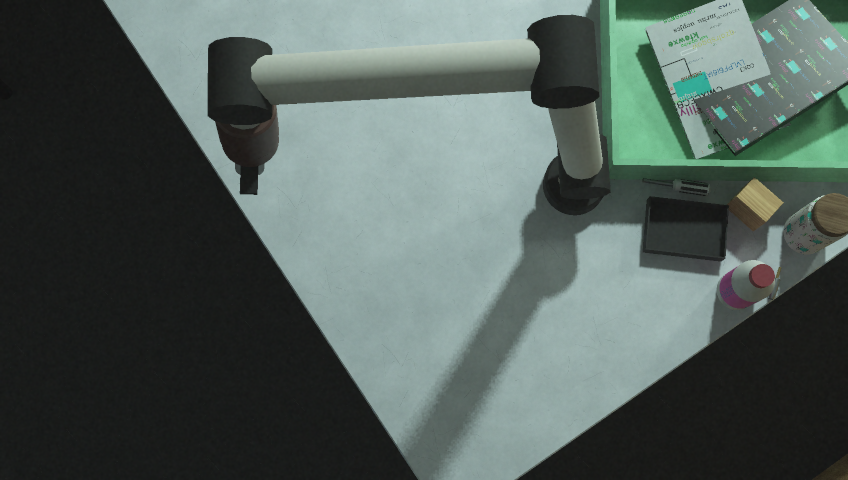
To grasp the block at <754, 204>, the gripper must open about 0.2 feet.
